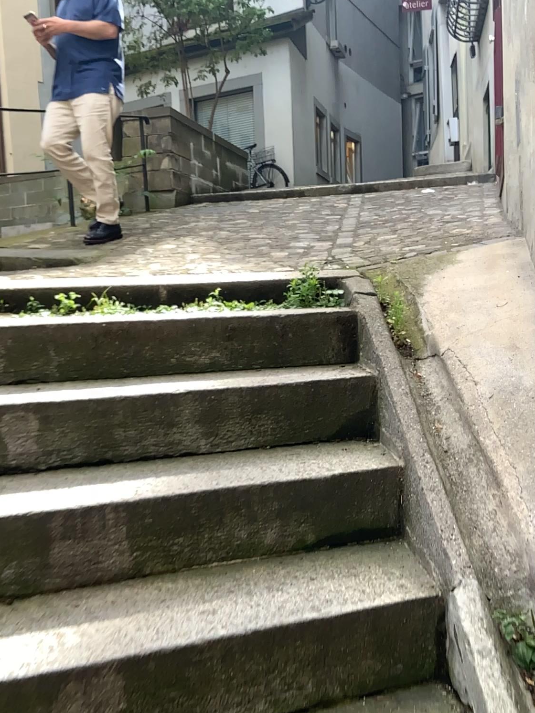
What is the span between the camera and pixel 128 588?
156cm

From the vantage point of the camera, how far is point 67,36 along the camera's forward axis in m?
4.37

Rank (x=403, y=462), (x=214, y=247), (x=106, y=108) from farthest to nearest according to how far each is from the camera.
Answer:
(x=106, y=108) > (x=214, y=247) > (x=403, y=462)

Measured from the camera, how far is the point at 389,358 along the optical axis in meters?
2.13

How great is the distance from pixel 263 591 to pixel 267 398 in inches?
26.0

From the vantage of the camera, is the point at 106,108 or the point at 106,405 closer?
the point at 106,405

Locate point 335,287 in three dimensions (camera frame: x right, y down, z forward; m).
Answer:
(0.25, -0.25, 2.82)

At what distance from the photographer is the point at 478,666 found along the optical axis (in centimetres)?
133

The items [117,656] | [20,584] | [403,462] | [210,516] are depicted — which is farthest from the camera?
[403,462]

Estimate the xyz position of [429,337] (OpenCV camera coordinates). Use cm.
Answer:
(48, -6, 225)

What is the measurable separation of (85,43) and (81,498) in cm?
349

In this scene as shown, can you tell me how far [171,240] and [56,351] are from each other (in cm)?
201

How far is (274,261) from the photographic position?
328 cm

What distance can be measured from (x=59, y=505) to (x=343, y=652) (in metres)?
0.65

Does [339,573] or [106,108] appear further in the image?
[106,108]

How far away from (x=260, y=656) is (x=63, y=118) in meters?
3.85

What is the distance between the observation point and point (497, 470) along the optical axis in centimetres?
171

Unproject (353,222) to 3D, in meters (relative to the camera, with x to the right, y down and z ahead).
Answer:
(0.46, -0.71, 4.12)

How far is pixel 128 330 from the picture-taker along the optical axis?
7.36 ft

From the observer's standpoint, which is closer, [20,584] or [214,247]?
[20,584]

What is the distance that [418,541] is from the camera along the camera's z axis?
5.52ft

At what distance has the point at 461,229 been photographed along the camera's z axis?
345 centimetres

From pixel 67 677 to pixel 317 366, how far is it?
50.9 inches
